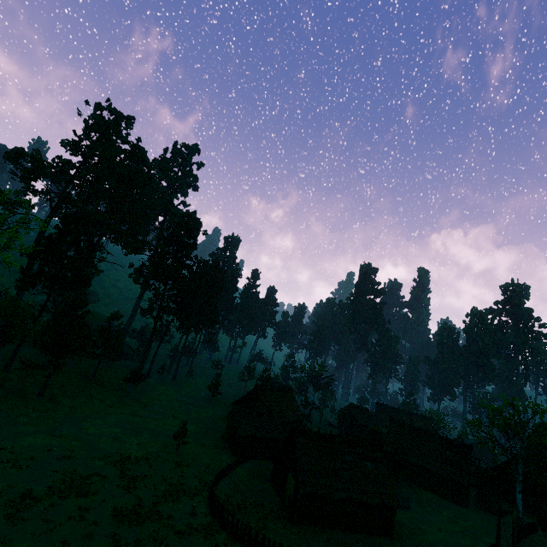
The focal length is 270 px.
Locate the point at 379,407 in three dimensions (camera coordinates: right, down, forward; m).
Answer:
(26.92, 33.84, 69.19)

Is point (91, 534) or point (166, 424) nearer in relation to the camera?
point (91, 534)

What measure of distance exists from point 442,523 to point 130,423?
43182mm

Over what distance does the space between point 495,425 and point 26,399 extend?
6682 cm

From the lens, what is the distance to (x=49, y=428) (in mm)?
31531

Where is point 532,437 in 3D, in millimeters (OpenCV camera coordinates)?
(32010, 20197, 33750)

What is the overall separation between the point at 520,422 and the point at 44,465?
58638mm

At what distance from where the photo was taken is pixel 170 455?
107ft

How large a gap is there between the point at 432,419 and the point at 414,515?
36.3 metres

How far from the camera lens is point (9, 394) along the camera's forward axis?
34250 millimetres

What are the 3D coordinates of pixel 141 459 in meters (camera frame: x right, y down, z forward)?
(-14.61, 20.57, 30.27)

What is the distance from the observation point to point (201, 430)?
42500mm

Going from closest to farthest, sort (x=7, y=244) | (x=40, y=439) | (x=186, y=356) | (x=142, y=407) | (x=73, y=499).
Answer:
(x=73, y=499) → (x=40, y=439) → (x=7, y=244) → (x=142, y=407) → (x=186, y=356)

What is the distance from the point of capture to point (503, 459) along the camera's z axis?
7238 cm

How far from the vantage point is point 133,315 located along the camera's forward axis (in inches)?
2729

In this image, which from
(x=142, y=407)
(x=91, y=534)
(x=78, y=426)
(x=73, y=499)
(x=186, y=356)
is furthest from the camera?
(x=186, y=356)

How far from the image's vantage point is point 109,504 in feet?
73.5

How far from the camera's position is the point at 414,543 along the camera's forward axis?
97.3 feet

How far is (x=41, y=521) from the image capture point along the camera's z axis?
18922mm

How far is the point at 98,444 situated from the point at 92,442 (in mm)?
713

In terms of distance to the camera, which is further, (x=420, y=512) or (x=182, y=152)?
(x=182, y=152)

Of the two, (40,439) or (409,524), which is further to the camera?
(409,524)

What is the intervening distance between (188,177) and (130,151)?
59.6 feet
